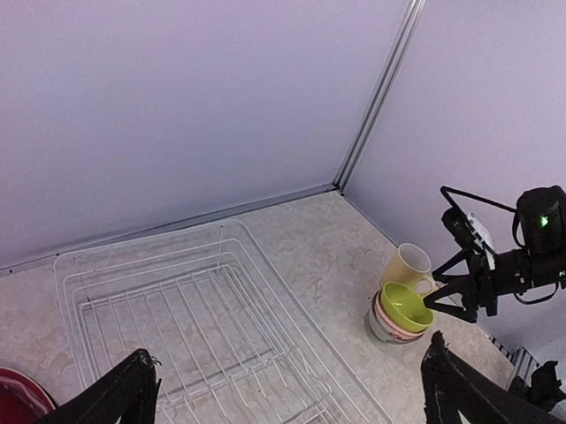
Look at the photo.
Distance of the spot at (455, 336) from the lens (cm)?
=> 59.1
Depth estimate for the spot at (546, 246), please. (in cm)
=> 27.4
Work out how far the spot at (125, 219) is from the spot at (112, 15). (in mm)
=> 377
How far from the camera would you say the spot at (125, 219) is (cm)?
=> 55.7
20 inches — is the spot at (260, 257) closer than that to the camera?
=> No
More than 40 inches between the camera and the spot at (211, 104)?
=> No
